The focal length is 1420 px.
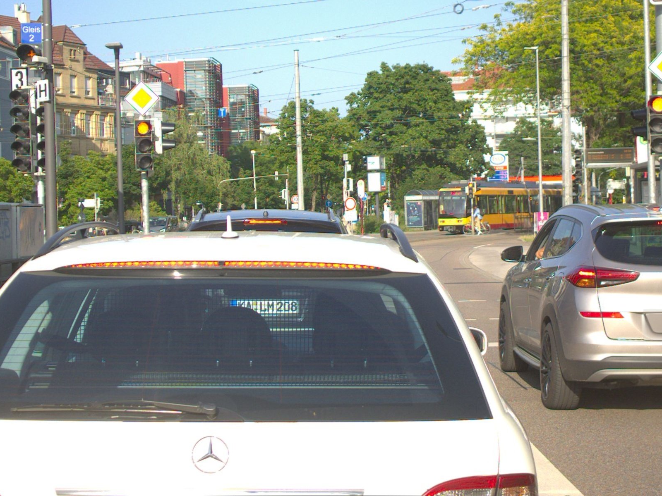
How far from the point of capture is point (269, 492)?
10.9 feet

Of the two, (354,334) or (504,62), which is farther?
(504,62)

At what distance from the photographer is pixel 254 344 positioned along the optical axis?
4097mm

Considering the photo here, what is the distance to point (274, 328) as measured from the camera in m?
3.59

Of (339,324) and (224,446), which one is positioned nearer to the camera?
(224,446)

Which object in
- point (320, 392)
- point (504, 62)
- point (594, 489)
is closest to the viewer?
point (320, 392)

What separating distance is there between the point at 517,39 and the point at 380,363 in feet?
220

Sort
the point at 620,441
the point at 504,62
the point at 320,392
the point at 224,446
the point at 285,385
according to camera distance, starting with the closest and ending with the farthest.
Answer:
the point at 224,446 → the point at 285,385 → the point at 320,392 → the point at 620,441 → the point at 504,62

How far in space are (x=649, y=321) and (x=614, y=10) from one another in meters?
60.8

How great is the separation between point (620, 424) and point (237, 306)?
752 cm

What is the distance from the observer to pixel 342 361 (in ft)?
11.5

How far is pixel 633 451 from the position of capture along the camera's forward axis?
9.50 metres

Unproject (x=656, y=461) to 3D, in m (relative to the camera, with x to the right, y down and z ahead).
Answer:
(2.08, 1.36, 9.11)

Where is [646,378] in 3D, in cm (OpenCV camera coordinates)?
(232, 95, 1043)

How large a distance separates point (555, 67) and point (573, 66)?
0.97 m

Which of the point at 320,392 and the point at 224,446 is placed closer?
the point at 224,446

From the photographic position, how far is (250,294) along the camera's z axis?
3570 mm

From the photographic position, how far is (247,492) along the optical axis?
3287 millimetres

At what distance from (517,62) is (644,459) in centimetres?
6214

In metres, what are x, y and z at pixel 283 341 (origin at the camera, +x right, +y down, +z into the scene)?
(-0.12, 0.24, 3.66)

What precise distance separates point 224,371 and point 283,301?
0.41m

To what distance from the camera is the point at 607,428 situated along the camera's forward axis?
1050cm

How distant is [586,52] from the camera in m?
72.9
